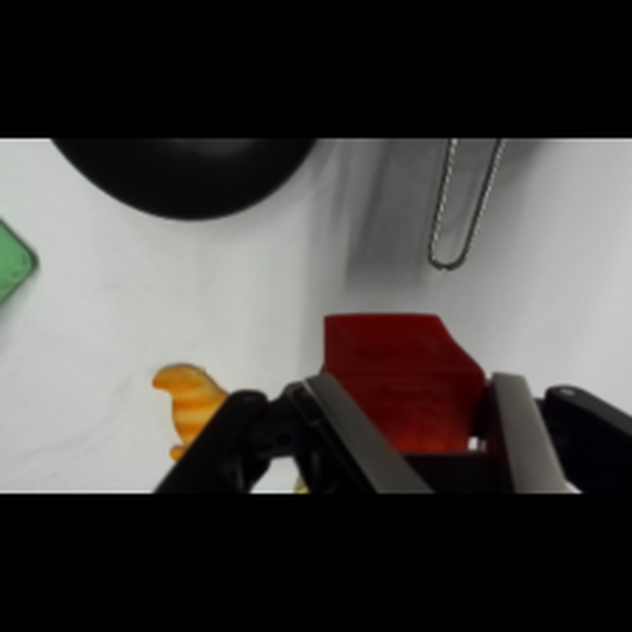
Pick the farther one: point 246,348 or the black bowl at pixel 184,173.
Options: the black bowl at pixel 184,173 | point 246,348
Answer: point 246,348
Pick the farther one: the white table at pixel 128,303 or point 376,173.
Options: point 376,173 | the white table at pixel 128,303
Answer: the white table at pixel 128,303
Pick the farther one: point 114,300 or point 593,213.
Options: point 114,300 | point 593,213
Answer: point 114,300
